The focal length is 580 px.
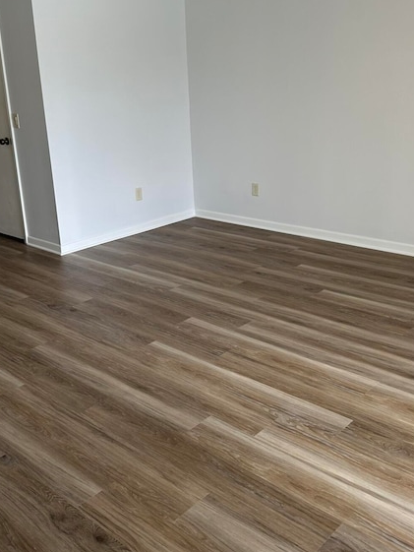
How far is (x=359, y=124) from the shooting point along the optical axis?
4.47 m

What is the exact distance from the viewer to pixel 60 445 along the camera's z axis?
2.39 m

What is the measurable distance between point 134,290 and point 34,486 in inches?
77.0

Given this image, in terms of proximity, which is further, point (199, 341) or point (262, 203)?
point (262, 203)

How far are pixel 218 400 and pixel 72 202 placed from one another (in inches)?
107

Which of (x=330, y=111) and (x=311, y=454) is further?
(x=330, y=111)

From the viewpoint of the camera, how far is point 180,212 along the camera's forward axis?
19.0 ft

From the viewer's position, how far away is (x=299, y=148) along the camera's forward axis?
488 centimetres

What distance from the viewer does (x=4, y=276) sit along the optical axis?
4.40 metres

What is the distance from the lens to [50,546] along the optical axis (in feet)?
6.21

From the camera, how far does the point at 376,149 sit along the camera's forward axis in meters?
4.44

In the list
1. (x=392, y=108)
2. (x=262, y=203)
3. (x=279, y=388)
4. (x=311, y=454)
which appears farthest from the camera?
(x=262, y=203)

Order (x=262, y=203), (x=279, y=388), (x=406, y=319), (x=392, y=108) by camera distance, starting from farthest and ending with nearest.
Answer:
(x=262, y=203) → (x=392, y=108) → (x=406, y=319) → (x=279, y=388)

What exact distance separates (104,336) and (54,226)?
1.79 m

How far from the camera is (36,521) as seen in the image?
78.8 inches

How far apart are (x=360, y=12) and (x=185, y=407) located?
3250 mm

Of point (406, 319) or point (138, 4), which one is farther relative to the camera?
point (138, 4)

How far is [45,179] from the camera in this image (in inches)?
185

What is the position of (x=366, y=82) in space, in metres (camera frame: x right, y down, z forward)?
(1.21, -1.47, 4.35)

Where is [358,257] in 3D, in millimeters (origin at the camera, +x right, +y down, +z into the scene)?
(1159, -148, 4496)

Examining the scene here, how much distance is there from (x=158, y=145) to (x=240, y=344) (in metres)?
2.82

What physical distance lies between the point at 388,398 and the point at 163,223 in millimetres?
3419

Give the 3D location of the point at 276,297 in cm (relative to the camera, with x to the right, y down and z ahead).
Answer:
(45, 14, 379)
